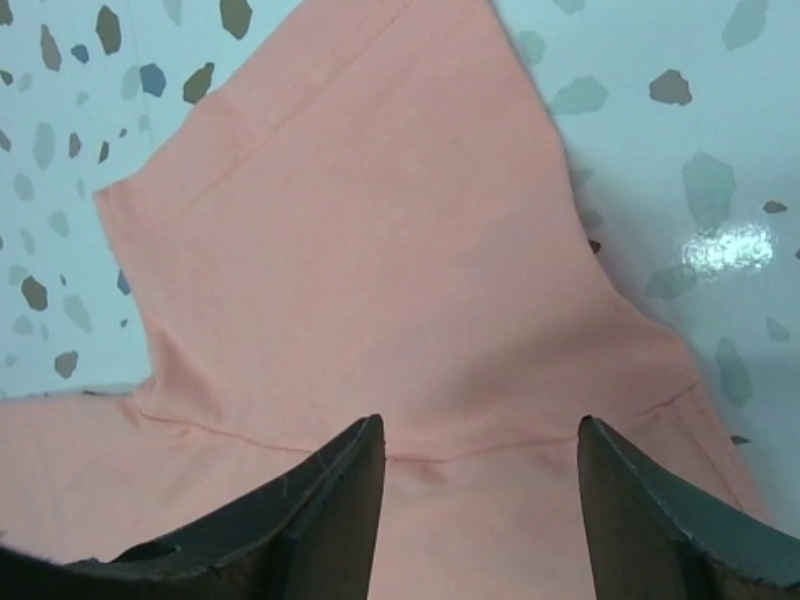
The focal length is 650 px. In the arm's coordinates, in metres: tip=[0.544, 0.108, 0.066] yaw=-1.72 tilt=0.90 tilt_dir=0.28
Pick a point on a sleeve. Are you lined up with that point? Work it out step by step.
Sleeve: at (327, 168)
Spot straight below the gripper: (555, 404)
Error right in the picture: about -0.080 m
Error up in the picture: about 0.075 m
Picture right, in the arm's axes = (cos(yaw), sin(yaw)) = (cos(-1.72), sin(-1.72)) = (-0.149, -0.989)
Picture up, in the arm's axes = (-sin(yaw), cos(yaw)) = (0.989, -0.149)
Move = error right * picture right + error up * picture up = -0.080 * (-0.149, -0.989) + 0.075 * (0.989, -0.149) = (0.086, 0.068) m
Target = tip + move = (0.544, 0.108) + (0.086, 0.068) = (0.630, 0.176) m
Distance to move = sqrt(0.086^2 + 0.068^2) = 0.110 m
Lined up (within 0.02 m)? 0.110 >= 0.02, so no
